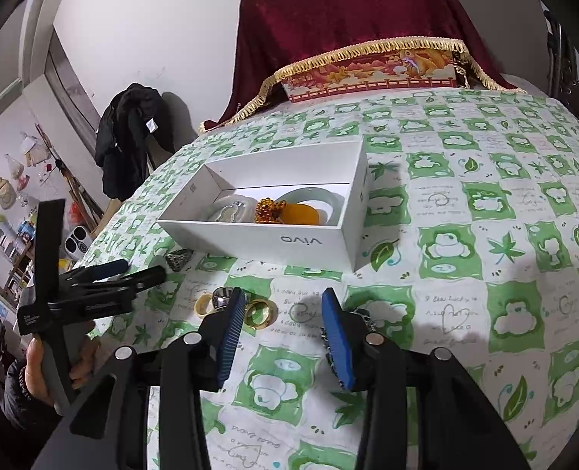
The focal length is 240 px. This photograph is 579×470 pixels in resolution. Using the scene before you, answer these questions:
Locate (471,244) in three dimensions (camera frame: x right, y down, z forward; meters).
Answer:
(0.121, 0.006, 0.121)

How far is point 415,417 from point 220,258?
0.631ft

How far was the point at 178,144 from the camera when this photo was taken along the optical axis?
1.095m

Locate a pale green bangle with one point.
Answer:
[315, 195]

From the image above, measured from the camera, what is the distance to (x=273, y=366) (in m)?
0.122

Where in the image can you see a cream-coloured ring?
[203,305]

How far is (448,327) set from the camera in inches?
3.88

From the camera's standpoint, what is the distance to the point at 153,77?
794mm

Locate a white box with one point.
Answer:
[277,235]

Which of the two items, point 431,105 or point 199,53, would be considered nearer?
point 431,105

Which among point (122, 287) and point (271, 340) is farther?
point (122, 287)

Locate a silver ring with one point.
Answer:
[223,294]

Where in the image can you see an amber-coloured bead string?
(269, 212)

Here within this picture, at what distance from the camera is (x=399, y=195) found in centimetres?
17.5

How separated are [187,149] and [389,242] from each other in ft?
1.795

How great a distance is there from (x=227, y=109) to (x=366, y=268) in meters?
0.584

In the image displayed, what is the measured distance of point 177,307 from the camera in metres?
0.180

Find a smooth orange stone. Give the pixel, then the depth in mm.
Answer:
(301, 214), 185 mm

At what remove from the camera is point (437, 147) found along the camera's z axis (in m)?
0.195

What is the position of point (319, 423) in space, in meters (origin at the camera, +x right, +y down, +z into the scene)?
(0.016, 0.096, 0.090)

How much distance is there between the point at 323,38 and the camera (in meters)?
0.346

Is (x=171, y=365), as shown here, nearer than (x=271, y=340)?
Yes

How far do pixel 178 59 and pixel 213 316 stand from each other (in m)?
1.086
